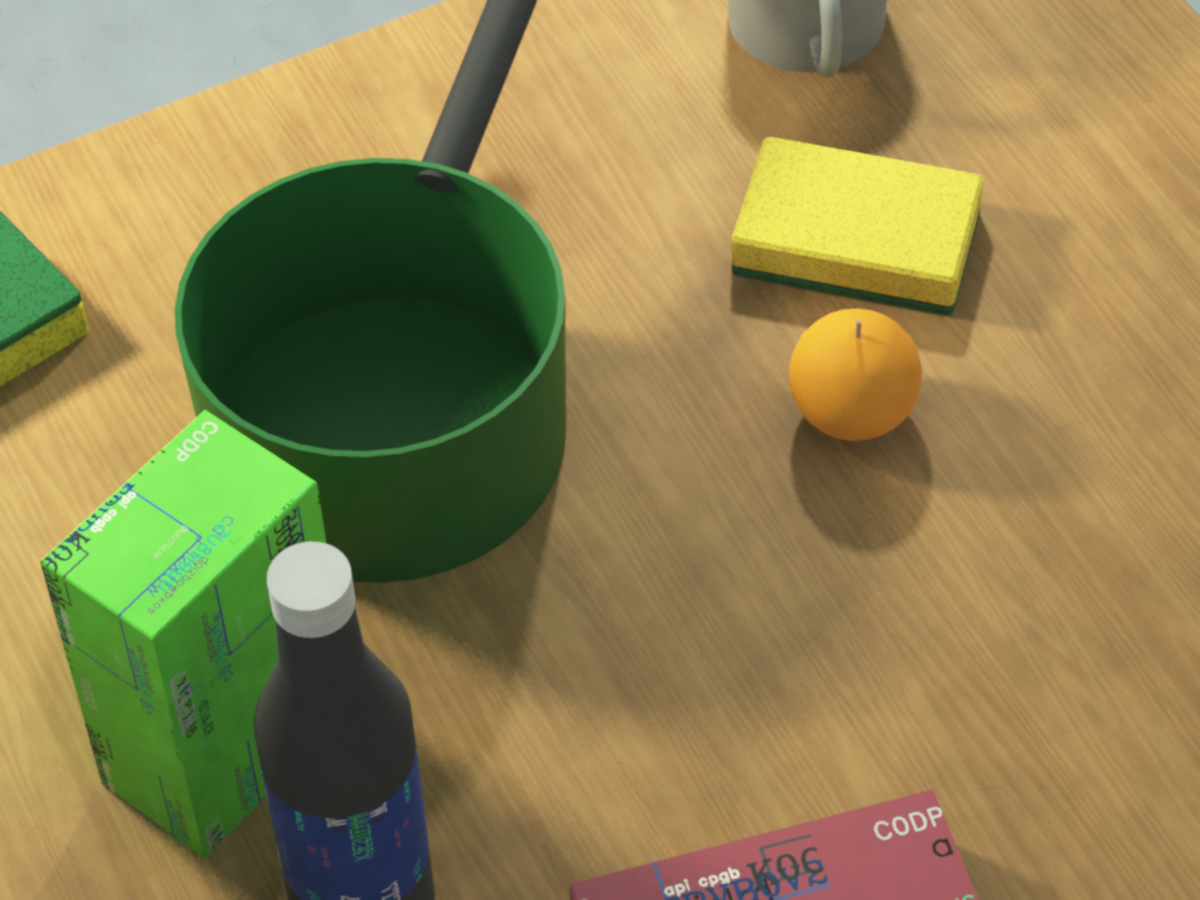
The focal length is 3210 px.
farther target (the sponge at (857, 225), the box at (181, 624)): sponge
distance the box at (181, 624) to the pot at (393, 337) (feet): 1.0
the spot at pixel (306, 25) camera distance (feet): 9.1
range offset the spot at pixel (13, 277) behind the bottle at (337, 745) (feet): 1.0
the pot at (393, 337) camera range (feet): 4.9
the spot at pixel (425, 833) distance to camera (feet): 4.2
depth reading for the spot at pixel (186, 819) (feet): 4.3
